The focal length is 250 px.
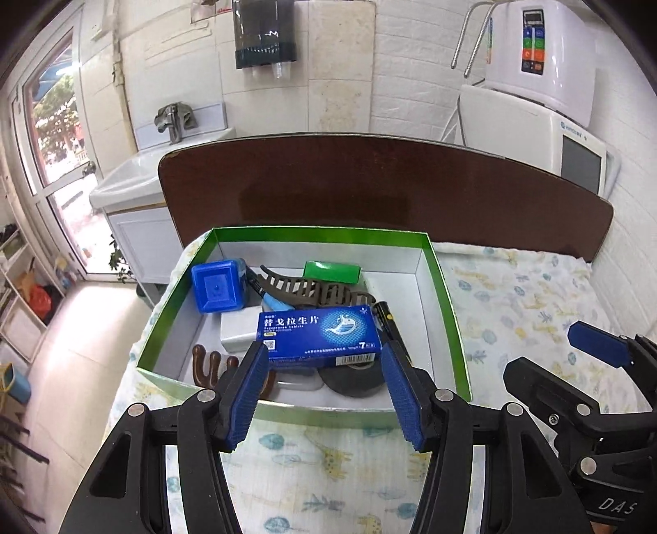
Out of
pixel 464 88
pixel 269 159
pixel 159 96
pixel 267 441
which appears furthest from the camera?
pixel 159 96

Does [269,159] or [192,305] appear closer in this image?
[192,305]

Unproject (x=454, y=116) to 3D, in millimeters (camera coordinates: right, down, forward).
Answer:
(421, -545, 628)

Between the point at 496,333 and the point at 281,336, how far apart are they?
0.26m

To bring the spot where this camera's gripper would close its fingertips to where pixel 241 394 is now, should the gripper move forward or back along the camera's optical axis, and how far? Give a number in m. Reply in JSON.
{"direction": "back", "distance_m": 0.053}

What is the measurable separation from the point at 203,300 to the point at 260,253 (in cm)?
10.9

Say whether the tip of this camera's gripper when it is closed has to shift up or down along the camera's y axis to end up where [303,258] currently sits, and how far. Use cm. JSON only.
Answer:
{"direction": "up", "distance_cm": 6.5}

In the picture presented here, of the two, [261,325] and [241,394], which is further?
[261,325]

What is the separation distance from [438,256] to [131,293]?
62.25 inches

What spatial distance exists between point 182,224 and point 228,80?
0.58m

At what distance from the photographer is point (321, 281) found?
269 mm

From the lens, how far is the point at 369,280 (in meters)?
0.33

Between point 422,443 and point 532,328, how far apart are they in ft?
1.06

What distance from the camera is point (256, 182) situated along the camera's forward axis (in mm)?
311

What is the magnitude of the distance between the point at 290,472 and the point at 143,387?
0.610 feet

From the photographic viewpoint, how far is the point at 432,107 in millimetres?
623

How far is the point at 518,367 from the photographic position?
85 mm

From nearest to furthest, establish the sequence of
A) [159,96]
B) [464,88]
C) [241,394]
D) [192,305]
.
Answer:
[241,394]
[192,305]
[464,88]
[159,96]

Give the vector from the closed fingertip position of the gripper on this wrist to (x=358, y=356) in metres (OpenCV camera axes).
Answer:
(0.027, 0.028, 0.074)

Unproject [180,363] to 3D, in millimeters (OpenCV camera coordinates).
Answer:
(-161, 90, 233)

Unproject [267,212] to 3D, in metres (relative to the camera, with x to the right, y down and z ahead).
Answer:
(-0.084, -0.097, 0.343)

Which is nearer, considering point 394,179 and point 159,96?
point 394,179

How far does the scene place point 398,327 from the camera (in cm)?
27.4

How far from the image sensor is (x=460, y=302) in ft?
0.98

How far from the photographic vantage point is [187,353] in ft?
0.82

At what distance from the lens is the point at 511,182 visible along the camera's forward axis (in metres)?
0.27

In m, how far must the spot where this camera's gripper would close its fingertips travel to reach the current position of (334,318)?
0.10
